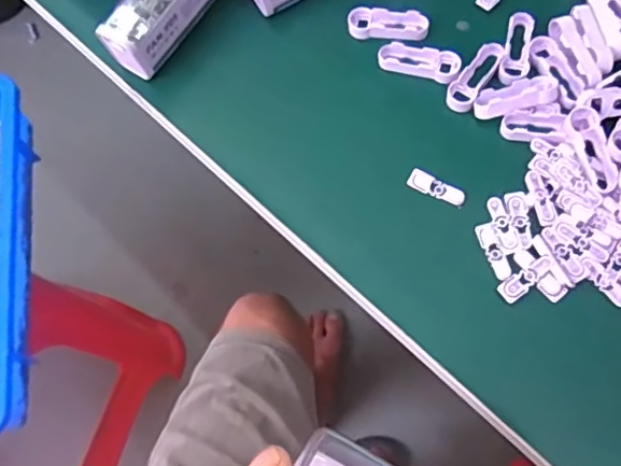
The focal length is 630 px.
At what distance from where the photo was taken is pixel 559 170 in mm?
351

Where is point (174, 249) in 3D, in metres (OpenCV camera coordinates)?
(-0.234, 0.028, 1.111)

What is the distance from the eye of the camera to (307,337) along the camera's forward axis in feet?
2.069

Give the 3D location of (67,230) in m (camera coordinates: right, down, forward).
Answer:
(-0.421, -0.004, 1.125)

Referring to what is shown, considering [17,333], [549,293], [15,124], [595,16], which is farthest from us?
[15,124]

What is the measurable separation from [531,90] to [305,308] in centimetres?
78.3

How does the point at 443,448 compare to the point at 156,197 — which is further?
the point at 156,197

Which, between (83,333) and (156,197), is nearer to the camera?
(83,333)

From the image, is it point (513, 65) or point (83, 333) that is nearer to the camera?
point (513, 65)

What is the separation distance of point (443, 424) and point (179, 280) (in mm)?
510

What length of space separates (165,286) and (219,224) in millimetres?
143

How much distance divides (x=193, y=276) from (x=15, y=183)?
1.680 ft

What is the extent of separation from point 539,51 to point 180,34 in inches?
8.97

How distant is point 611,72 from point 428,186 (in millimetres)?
133

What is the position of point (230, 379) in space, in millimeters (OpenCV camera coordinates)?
(-68, 125, 545)

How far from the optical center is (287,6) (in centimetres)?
41.8

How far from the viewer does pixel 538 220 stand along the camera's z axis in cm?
34.4

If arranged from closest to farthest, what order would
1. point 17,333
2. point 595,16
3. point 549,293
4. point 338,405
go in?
point 549,293 < point 595,16 < point 17,333 < point 338,405

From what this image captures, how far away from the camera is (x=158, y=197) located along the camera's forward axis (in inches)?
43.39

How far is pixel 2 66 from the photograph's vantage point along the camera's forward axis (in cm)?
127.4

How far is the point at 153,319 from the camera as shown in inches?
40.43

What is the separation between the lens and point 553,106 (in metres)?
0.367

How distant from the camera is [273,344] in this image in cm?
57.8
